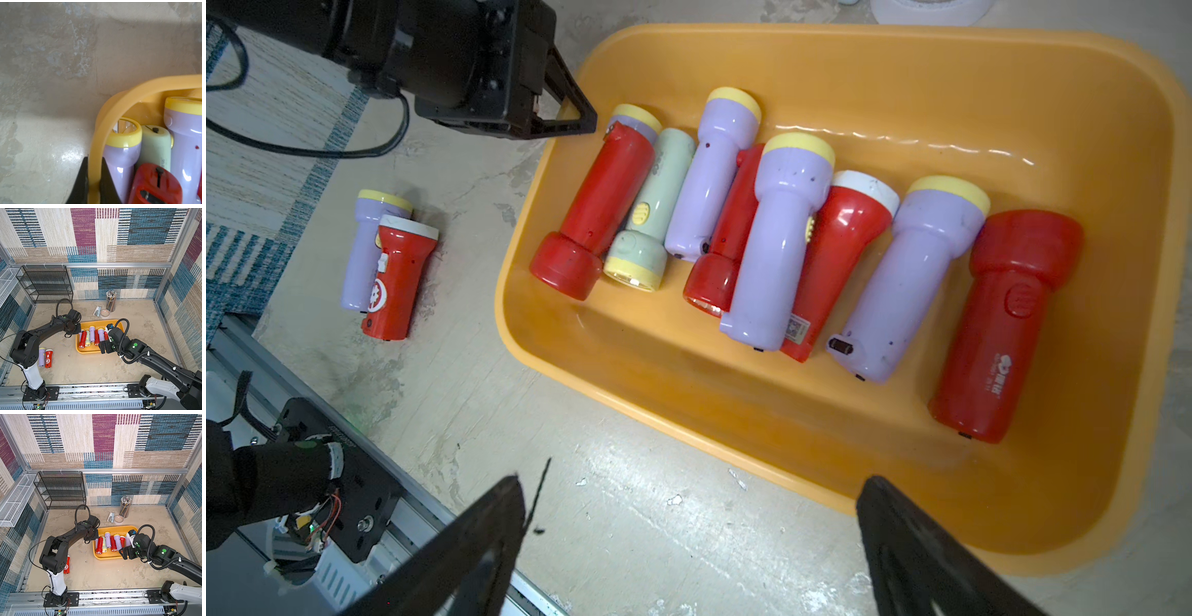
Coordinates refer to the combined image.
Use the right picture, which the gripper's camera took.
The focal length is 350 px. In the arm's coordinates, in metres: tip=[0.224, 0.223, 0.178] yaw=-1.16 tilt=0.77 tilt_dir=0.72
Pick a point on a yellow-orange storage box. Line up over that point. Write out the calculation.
Yellow-orange storage box: at (952, 80)
Spot straight below the gripper: (745, 456)
Error right in the picture: about 0.131 m
Error up in the picture: about 0.206 m
Picture right, in the arm's axes = (cos(yaw), sin(yaw)) = (cos(-1.16), sin(-1.16)) = (0.399, -0.917)
Picture up, in the arm's axes = (-sin(yaw), cos(yaw)) = (0.917, 0.399)
Move = error right * picture right + error up * picture up = 0.131 * (0.399, -0.917) + 0.206 * (0.917, 0.399) = (0.241, -0.038) m
New position = tip + move = (0.224, 0.223) + (0.241, -0.038) = (0.465, 0.185) m
Distance to move = sqrt(0.241^2 + (-0.038)^2) = 0.244 m
Lined up to begin with (within 0.02 m)? 0.244 >= 0.02, so no
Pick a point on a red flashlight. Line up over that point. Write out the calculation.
Red flashlight: at (401, 282)
Spot straight below the gripper: (745, 456)
Error right in the picture: about -0.350 m
Error up in the picture: about 0.132 m
Picture right, in the arm's axes = (cos(yaw), sin(yaw)) = (cos(-1.16), sin(-1.16)) = (0.399, -0.917)
Picture up, in the arm's axes = (-sin(yaw), cos(yaw)) = (0.917, 0.399)
Move = error right * picture right + error up * picture up = -0.350 * (0.399, -0.917) + 0.132 * (0.917, 0.399) = (-0.019, 0.374) m
New position = tip + move = (0.224, 0.223) + (-0.019, 0.374) = (0.205, 0.597) m
Distance to move = sqrt((-0.019)^2 + 0.374^2) = 0.374 m
Lined up to begin with (within 0.02 m)? 0.374 >= 0.02, so no
